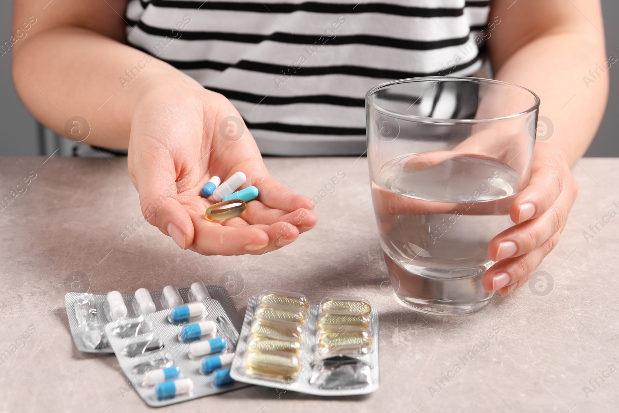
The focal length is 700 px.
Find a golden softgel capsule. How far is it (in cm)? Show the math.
Location: (272, 366)
Opposite edges: (245, 363), (300, 369)
Size in the image = √((300 - 245)² + (369 - 363)²) = 55 px
Real size ≈ 2.3 cm
Depth = focal length · real size / size in the image = 700 · 2.3 / 55 = 29.3 cm
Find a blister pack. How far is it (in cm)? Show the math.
Location: (132, 307)
Opposite edges: (69, 321), (228, 296)
Size in the image = √((228 - 69)² + (321 - 296)²) = 161 px
Real size ≈ 7.7 cm
Depth = focal length · real size / size in the image = 700 · 7.7 / 161 = 33.5 cm
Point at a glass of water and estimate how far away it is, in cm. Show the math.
Location: (447, 180)
Opposite edges: (430, 311), (458, 78)
Size in the image = √((458 - 430)² + (311 - 78)²) = 235 px
Real size ≈ 10.8 cm
Depth = focal length · real size / size in the image = 700 · 10.8 / 235 = 32.2 cm
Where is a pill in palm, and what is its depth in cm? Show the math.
Location: (225, 210)
Opposite edges: (206, 215), (246, 204)
Size in the image = √((246 - 206)² + (215 - 204)²) = 41 px
Real size ≈ 2.2 cm
Depth = focal length · real size / size in the image = 700 · 2.2 / 41 = 37.6 cm
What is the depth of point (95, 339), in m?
0.312
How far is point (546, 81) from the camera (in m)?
0.463
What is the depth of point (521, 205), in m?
0.313
